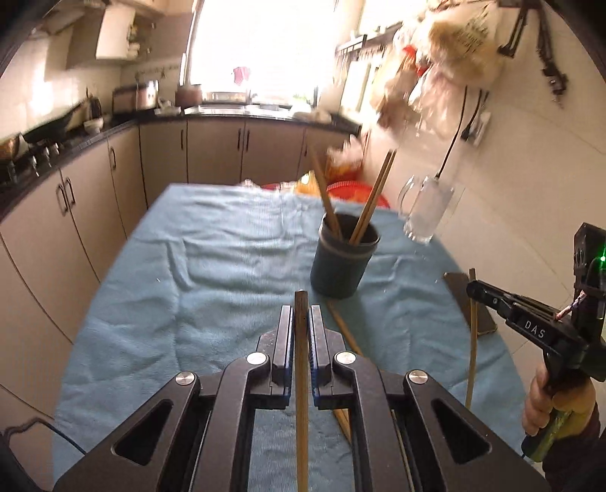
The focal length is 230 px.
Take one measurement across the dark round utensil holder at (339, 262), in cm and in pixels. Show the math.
True size: about 12.4 cm
Opposite edges: (329, 297), (355, 216)
Size in the image = sqrt((355 - 329)^2 + (297 - 216)^2) = 85 px
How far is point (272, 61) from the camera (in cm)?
142.7
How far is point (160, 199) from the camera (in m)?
0.451
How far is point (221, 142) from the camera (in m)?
1.265
